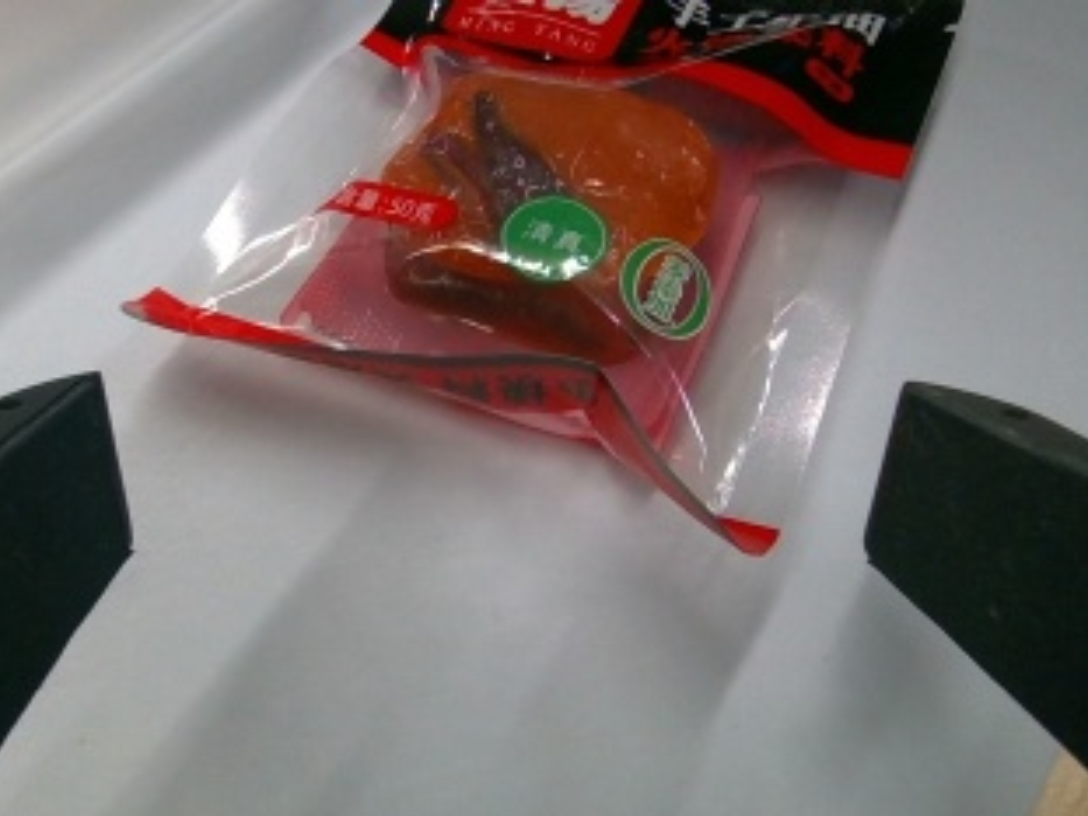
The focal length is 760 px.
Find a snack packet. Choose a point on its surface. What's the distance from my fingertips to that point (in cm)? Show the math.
Where the fingertips would meet: pixel (513, 464), depth ≈ 11.2 cm
Snack packet: pixel (544, 246), depth ≈ 12.2 cm
Ahead = object depth - fingertip depth = 12.2 - 11.2 = 1.0 cm
Right of the fingertips ≈ 0.6 cm
Down from the fingertips ≈ -3.4 cm
Total distance = √(ahead² + right² + down²) = √(1.0² + 0.6² + (-3.4)²) = 3.6 cm
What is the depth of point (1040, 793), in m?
0.100
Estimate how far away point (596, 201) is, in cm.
12.7
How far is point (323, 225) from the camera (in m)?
0.150
